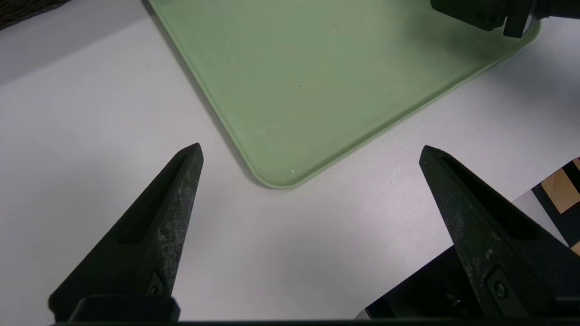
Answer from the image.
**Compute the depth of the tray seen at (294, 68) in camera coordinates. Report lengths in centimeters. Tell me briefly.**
The z-distance from the camera to the tray seen at (294, 68) is 30.8 cm.

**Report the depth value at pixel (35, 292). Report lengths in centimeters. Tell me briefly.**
The estimated depth of pixel (35, 292) from the camera is 26.1 cm.

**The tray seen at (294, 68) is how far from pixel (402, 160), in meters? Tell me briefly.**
Taking depth into account, pixel (402, 160) and the tray seen at (294, 68) are 0.151 m apart.

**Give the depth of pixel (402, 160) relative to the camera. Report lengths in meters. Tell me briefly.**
Seen from the camera, pixel (402, 160) lies at a depth of 0.312 m.

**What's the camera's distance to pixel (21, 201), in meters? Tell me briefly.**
Measured from the camera, pixel (21, 201) is 0.267 m away.

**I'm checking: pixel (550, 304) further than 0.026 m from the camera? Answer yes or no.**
Yes

